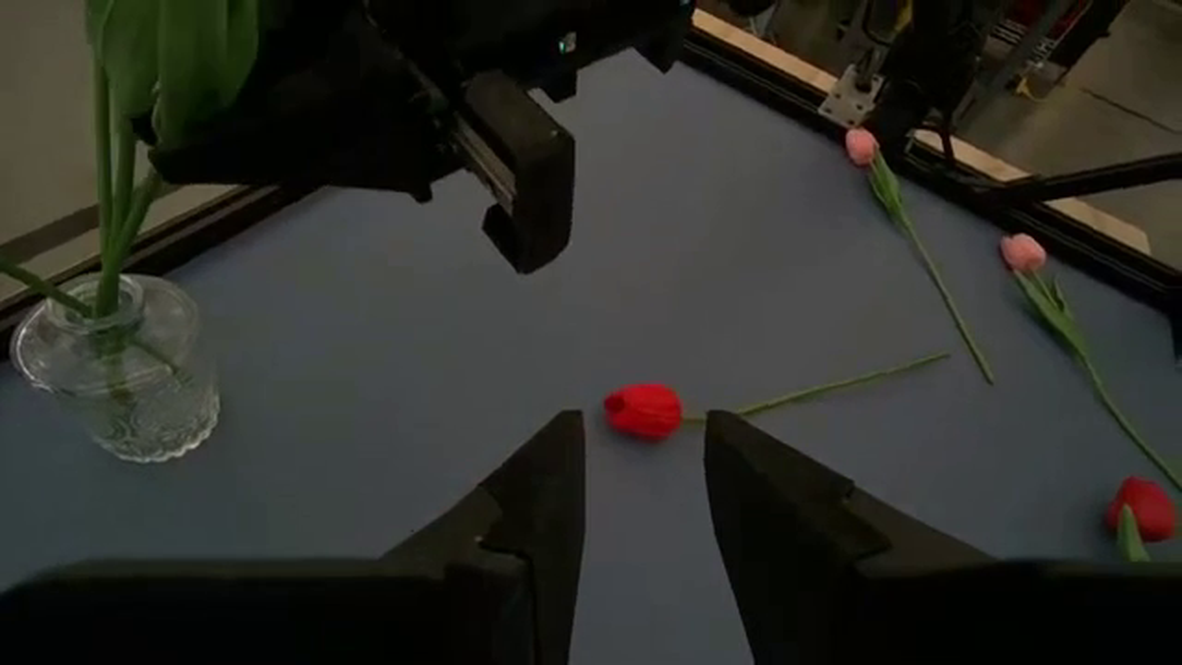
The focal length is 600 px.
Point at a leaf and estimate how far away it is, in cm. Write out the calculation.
Location: (133, 58)
Opposite edges: (98, 60), (156, 60)
Apparent size = 156 - 98 = 58 px
Actual size ~ 1.6 cm
Depth = focal length * actual size / apparent size = 600 * 1.6 / 58 = 16.6 cm
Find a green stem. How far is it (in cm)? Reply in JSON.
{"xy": [913, 366], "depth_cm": 49.1}
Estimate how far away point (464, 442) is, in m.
0.354
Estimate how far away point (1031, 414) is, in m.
0.487
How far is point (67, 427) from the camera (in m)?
0.305
